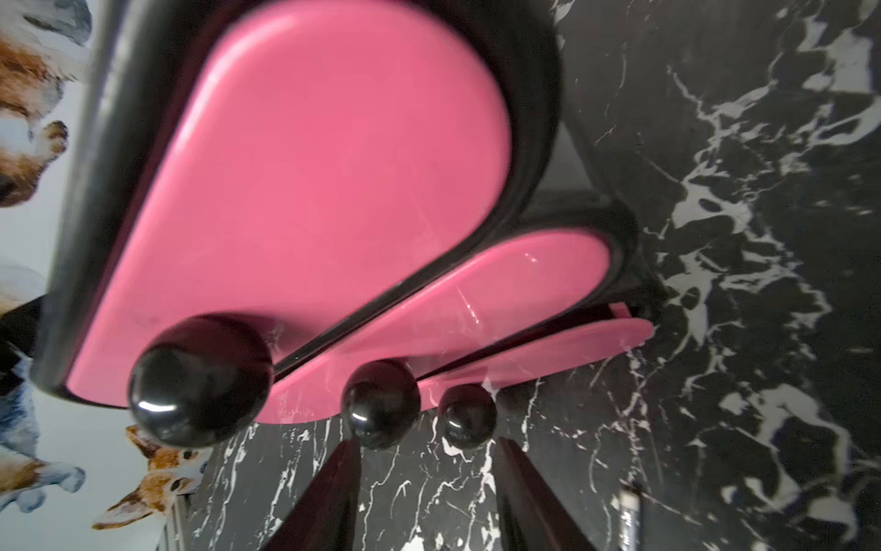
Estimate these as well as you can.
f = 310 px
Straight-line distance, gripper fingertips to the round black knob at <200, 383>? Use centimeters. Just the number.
6.5
